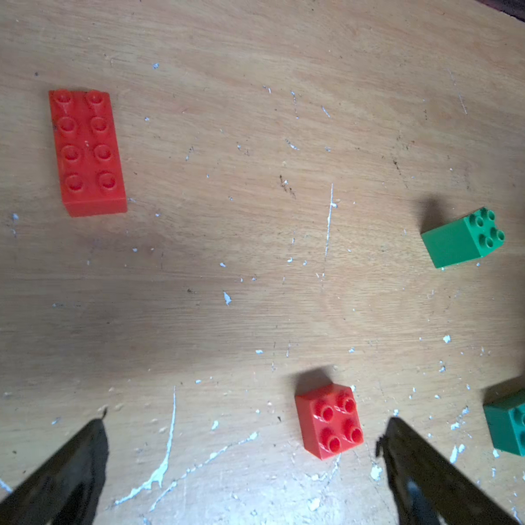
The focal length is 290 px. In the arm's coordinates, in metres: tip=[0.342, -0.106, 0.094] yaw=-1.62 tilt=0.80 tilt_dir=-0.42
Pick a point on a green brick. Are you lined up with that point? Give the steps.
Green brick: at (466, 239)
Going straight down, the gripper lands at: (188, 395)
Error right in the image: about 0.207 m
Error up in the image: about 0.102 m
Image right, in the arm's axes = (cos(yaw), sin(yaw)) = (cos(-1.62), sin(-1.62)) = (-0.049, -0.999)
Image up, in the arm's axes = (-sin(yaw), cos(yaw)) = (0.999, -0.049)
Move = error right * image right + error up * image up = 0.207 * (-0.049, -0.999) + 0.102 * (0.999, -0.049) = (0.092, -0.212) m
Goal = tip + move = (0.342, -0.106) + (0.092, -0.212) = (0.434, -0.318) m
Length of the move = sqrt(0.092^2 + (-0.212)^2) = 0.231 m
Lined up (within 0.02 m)? 0.231 >= 0.02, so no
